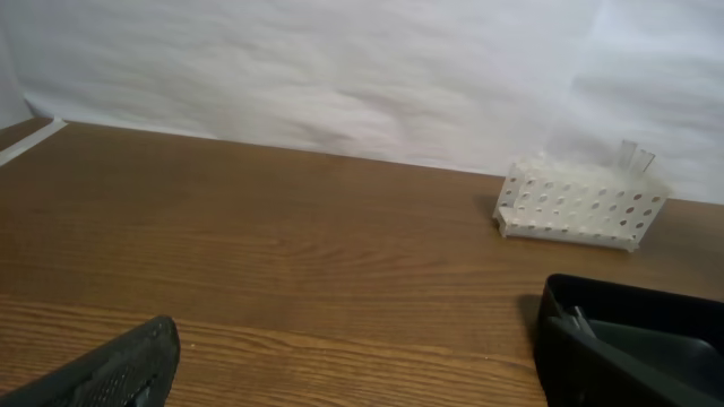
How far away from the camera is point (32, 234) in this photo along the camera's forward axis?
15.06 inches

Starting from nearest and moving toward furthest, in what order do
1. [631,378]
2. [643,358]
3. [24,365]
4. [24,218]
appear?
1. [631,378]
2. [24,365]
3. [643,358]
4. [24,218]

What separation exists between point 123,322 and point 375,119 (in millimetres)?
454

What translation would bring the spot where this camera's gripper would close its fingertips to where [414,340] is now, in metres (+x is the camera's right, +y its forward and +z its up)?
(0.052, 0.222, -0.083)

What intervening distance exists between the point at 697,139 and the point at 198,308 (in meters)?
0.772

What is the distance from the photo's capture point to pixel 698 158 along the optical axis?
0.606 metres

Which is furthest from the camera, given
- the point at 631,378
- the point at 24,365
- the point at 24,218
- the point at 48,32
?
the point at 48,32

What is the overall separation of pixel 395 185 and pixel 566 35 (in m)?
0.333

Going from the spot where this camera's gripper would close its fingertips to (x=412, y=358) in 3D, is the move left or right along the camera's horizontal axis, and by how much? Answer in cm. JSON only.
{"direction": "right", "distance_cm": 4.8}

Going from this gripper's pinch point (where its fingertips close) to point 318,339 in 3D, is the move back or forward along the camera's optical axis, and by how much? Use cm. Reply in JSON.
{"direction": "forward", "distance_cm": 21.2}

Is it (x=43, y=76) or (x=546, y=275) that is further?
(x=43, y=76)

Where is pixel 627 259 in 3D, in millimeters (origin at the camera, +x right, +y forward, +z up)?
(348, 463, -70)

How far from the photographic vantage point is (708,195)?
0.635m

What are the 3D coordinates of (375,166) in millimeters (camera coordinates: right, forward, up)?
(36, 624, 64)

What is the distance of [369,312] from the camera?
0.340 m

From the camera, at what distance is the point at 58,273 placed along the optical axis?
0.341 meters

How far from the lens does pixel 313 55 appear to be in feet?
1.877

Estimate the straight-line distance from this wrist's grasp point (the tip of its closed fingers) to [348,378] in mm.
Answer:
208

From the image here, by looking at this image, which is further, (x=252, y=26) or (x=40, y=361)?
(x=252, y=26)

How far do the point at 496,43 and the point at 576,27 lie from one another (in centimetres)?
11.4

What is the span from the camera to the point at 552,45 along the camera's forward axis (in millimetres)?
542

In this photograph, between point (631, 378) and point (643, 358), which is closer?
point (631, 378)

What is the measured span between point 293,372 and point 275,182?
0.311 meters

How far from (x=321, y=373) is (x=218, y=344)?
87mm

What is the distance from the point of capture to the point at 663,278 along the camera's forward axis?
43.4cm

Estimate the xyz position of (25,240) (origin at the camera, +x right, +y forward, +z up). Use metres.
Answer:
(-0.337, 0.373, -0.037)

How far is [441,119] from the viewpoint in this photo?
605 millimetres
